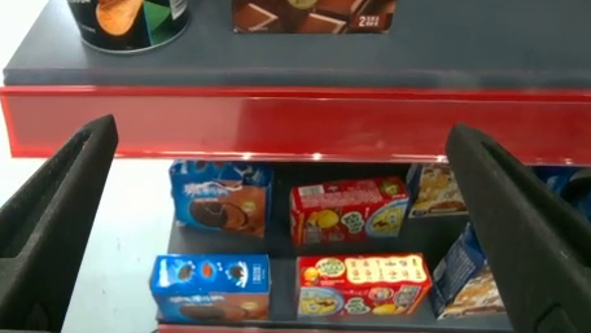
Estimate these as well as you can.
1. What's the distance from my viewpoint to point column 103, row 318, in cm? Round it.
100 cm
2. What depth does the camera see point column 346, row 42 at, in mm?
229 mm
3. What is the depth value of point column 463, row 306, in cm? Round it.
51 cm
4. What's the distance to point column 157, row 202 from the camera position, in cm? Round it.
121 cm
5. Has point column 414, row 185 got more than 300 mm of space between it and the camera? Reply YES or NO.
YES
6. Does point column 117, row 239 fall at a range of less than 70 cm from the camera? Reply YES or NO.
NO
